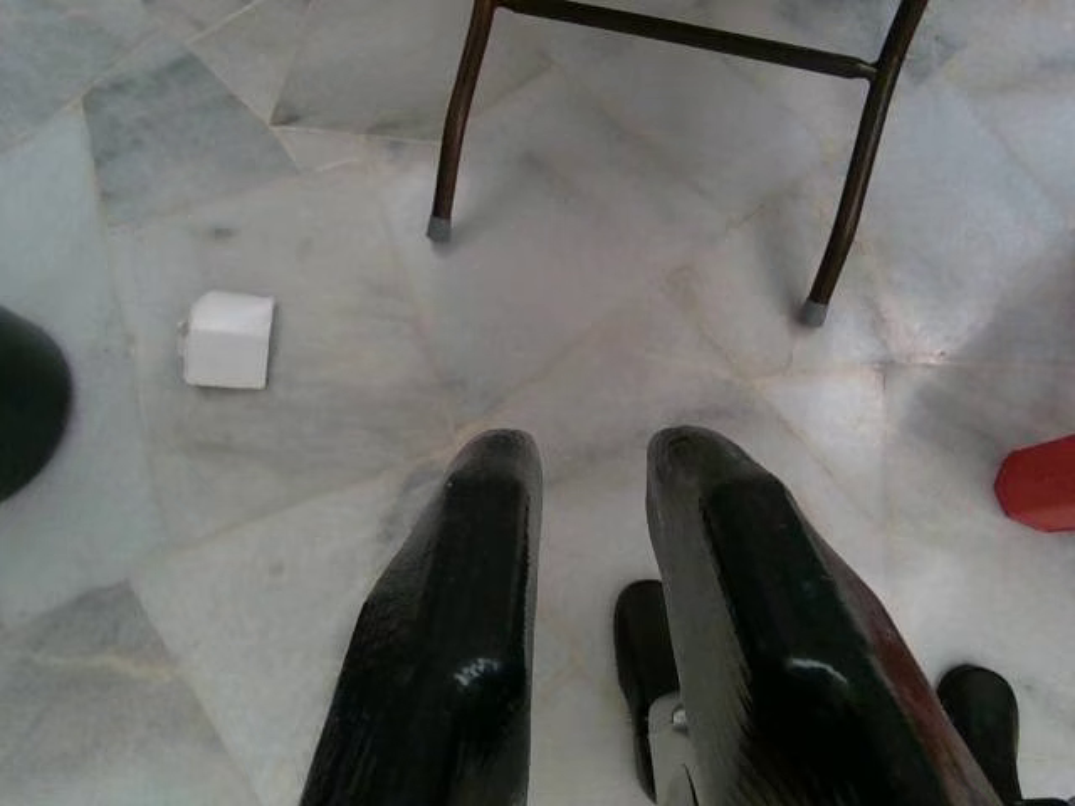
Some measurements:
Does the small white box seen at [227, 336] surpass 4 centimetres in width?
Yes.
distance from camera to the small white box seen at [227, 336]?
Approx. 73.4 centimetres.
